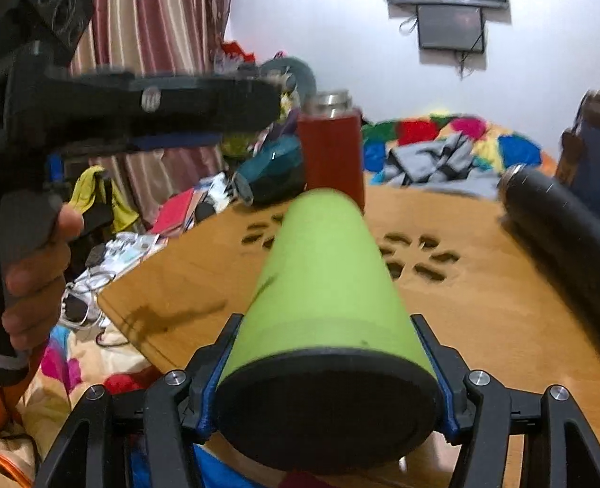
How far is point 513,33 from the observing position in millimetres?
1013

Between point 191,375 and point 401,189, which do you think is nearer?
point 191,375

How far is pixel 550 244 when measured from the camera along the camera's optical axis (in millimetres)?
168

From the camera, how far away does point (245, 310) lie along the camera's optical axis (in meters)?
0.20

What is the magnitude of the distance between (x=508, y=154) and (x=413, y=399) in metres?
0.95

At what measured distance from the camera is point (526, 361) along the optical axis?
11.8 centimetres

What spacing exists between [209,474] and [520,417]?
0.644ft

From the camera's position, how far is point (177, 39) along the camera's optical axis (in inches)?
61.94

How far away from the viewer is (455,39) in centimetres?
121.0

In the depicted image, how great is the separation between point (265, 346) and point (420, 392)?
0.134 ft

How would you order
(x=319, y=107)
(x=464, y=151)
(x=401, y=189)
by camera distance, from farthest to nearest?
(x=464, y=151)
(x=401, y=189)
(x=319, y=107)

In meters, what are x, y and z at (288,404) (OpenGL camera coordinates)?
(-0.004, -0.041, -0.067)

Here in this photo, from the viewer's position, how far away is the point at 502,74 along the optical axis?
3.958 feet

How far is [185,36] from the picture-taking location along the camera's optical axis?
5.333ft

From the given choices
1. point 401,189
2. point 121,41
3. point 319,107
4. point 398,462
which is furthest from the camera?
point 121,41

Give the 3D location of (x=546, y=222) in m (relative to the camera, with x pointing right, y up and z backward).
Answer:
(0.197, 0.019, -0.174)

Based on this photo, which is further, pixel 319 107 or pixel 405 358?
pixel 319 107

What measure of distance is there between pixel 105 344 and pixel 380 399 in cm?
45.3

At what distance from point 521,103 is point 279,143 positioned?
5.721ft

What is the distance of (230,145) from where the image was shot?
2005 mm

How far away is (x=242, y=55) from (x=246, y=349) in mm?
2472

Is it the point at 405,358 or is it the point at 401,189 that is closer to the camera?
the point at 405,358

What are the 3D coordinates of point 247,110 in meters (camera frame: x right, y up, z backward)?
(-0.016, 0.040, -0.081)
